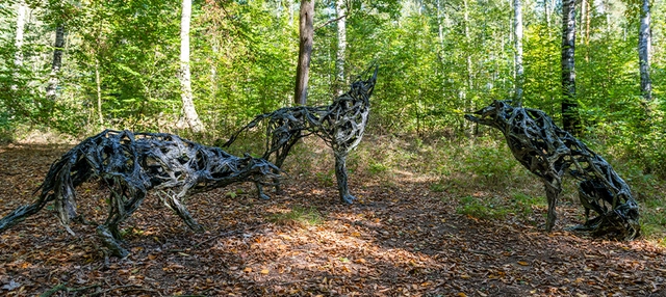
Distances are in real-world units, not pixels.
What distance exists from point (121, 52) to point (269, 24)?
4.94m

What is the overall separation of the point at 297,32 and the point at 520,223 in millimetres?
10640

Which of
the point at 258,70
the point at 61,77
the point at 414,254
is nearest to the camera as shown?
the point at 414,254

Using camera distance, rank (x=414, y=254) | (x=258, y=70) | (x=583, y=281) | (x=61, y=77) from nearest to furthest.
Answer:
(x=583, y=281), (x=414, y=254), (x=61, y=77), (x=258, y=70)

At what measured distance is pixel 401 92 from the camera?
12125mm

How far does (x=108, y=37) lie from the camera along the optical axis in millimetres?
9523

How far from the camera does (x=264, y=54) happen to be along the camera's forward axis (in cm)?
1136

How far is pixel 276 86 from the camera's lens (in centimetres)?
1136

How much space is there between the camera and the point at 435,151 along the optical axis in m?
11.0

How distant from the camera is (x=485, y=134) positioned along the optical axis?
11953mm

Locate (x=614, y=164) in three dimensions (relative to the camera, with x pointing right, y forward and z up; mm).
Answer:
(6016, 7699, -345)

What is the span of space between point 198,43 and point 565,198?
37.5 feet

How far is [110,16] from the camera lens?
9.16 metres

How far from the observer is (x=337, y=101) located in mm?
6414

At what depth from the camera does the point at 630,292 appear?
3559 millimetres

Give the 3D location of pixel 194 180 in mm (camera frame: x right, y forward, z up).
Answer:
(-1610, 4176, -368)

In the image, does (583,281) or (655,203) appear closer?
(583,281)

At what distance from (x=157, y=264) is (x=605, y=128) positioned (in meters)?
10.0

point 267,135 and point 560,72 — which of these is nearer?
point 267,135

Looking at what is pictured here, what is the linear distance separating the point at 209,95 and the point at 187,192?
706cm

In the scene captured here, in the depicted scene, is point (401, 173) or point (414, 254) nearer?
point (414, 254)

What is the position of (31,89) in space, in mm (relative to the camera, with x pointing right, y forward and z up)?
(-6795, 8125, 1326)

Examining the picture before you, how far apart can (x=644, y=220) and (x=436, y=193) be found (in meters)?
3.37
